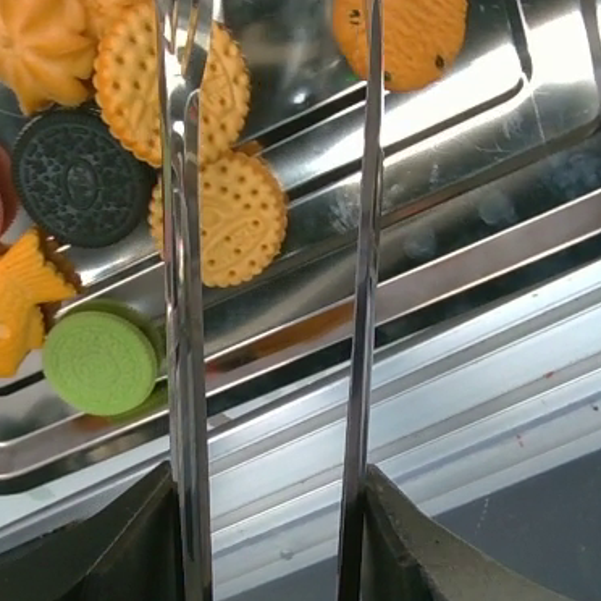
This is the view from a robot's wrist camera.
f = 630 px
Does the silver tray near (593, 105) appear on the left or right relative to the tool tip? right
Project the fingertip-to-silver tray vector onto the approach axis: how long is it, in centimeters? No need to be exact. Leave out the unit. 13
Is the orange cookie near (425, 8) within 4 centimetres of the gripper's line of approach? Yes or no? no
Is the orange cookie near (425, 8) still farther away than 20 centimetres along the line the tool tip is pointing? Yes or no? no
